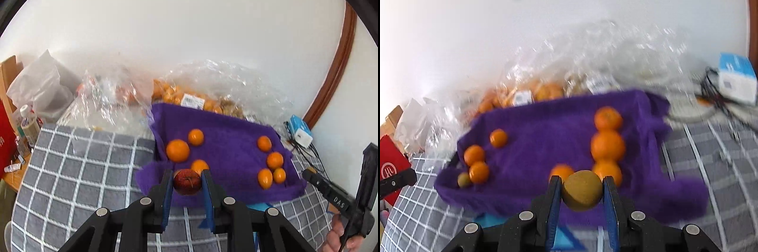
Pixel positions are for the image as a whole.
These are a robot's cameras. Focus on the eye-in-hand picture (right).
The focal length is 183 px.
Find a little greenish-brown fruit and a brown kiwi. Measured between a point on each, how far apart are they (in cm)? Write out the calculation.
Little greenish-brown fruit: at (463, 180), depth ≈ 23.9 cm
Brown kiwi: at (582, 194), depth ≈ 10.5 cm
Offset in the image plane ≈ 19.2 cm
Depth offset = 23.9 − 10.5 = 13.4 cm
Distance = √(offset in the image plane² + depth offset²) = √(19.2² + 13.4²) = 23.4 cm
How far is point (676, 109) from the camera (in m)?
0.28
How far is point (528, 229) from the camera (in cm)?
7.1
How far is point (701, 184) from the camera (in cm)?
14.7
